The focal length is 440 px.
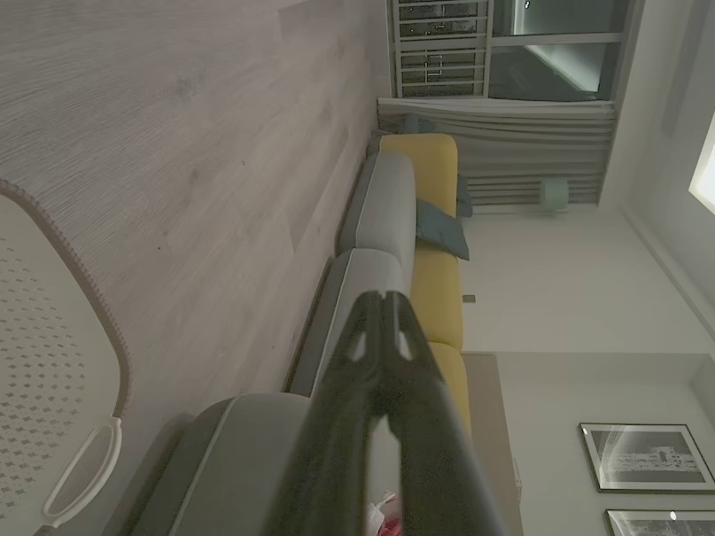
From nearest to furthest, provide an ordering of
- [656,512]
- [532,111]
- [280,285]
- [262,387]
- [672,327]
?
[262,387] < [280,285] < [656,512] < [672,327] < [532,111]

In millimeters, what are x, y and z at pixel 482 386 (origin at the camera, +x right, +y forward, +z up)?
(759, 2620, -726)

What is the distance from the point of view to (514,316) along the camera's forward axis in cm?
301.1

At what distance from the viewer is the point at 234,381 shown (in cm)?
112.6

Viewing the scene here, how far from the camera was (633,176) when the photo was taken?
403.4 centimetres

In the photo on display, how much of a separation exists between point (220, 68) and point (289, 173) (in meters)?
0.531

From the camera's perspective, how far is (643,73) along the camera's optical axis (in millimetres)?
3550

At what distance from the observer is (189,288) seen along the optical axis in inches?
36.22

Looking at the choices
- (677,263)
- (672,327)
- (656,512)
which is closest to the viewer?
(656,512)

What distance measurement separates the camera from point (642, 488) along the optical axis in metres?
2.272

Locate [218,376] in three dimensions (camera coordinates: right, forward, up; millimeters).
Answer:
(-324, 1043, -250)

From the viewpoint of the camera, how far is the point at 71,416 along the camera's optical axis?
49.4 centimetres

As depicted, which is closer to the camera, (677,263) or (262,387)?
(262,387)

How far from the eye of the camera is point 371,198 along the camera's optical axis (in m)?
2.441

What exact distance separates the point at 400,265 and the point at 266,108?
3.368ft

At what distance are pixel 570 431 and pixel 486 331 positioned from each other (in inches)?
31.00

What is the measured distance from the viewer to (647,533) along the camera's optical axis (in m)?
2.071

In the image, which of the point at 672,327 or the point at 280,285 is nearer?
the point at 280,285

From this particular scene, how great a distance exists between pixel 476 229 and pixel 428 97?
137.9 centimetres

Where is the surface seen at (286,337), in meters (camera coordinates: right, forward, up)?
(-0.241, 1.498, -0.232)

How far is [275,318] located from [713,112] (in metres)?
3.783

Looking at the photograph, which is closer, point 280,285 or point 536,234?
point 280,285

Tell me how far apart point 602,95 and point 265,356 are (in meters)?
4.389
